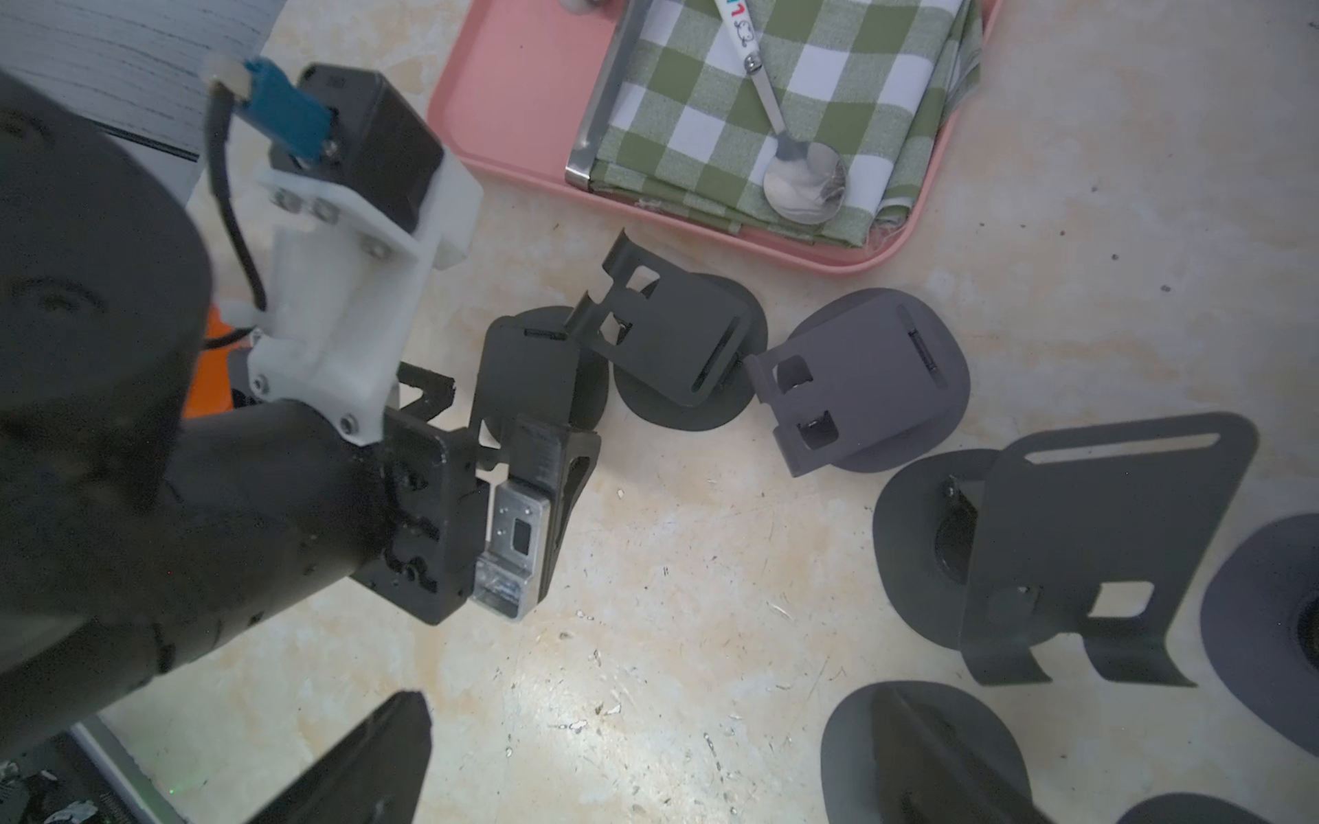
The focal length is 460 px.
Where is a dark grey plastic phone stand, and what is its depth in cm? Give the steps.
Location: (863, 384)
Edges: (777, 422), (955, 342)
Apparent span = √((955 − 777)² + (422 − 342)²) = 195 px
True span ≈ 8.5 cm
Depth = focal length × true span ÷ apparent span = 460 × 8.5 ÷ 195 = 20.1 cm
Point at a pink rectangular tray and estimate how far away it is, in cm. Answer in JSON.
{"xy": [510, 98], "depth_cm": 30.4}
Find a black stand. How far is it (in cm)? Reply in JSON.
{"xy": [918, 750], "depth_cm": 7.6}
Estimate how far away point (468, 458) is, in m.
0.147
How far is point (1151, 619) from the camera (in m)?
0.143
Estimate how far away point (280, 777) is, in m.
0.280
